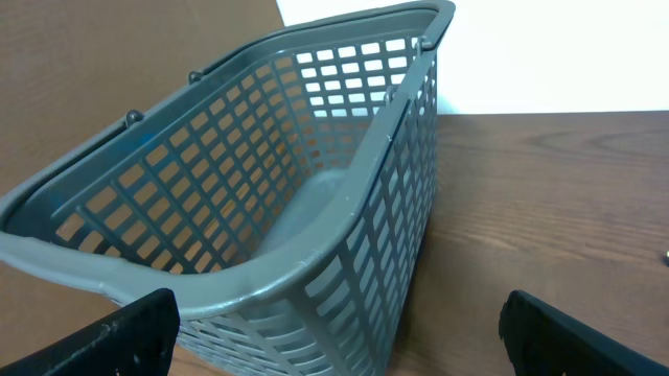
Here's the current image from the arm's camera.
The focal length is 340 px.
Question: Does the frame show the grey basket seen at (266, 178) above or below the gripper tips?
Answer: The grey basket seen at (266, 178) appears above the gripper tips in the frame.

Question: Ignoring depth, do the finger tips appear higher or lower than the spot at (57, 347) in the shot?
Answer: The finger tips are higher in the shot.

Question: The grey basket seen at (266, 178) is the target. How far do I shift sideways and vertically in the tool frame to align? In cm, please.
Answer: Go 10.6 cm left and 13.7 cm down.

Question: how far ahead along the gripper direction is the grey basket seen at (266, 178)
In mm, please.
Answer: Close to 391 mm.

